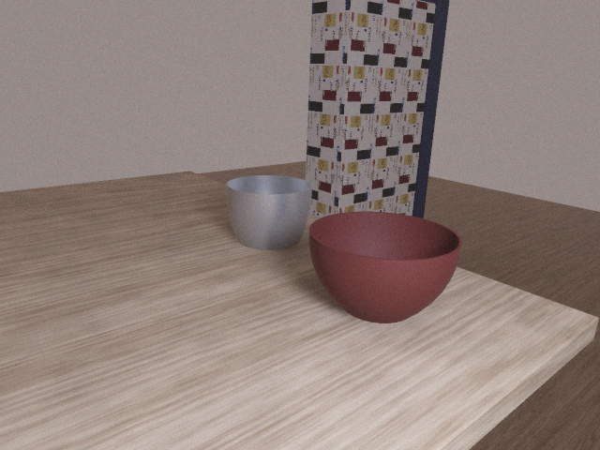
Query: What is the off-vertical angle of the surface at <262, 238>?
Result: 17 deg
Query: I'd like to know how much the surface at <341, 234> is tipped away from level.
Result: 78 deg
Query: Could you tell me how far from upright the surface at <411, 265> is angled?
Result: 0 deg
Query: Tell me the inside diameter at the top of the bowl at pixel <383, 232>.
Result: 15.3 centimeters
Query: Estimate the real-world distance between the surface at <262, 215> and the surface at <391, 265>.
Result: 26.3 centimeters
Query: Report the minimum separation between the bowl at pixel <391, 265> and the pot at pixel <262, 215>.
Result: 10.6 centimeters
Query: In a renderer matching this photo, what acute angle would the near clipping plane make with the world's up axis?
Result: 18 deg
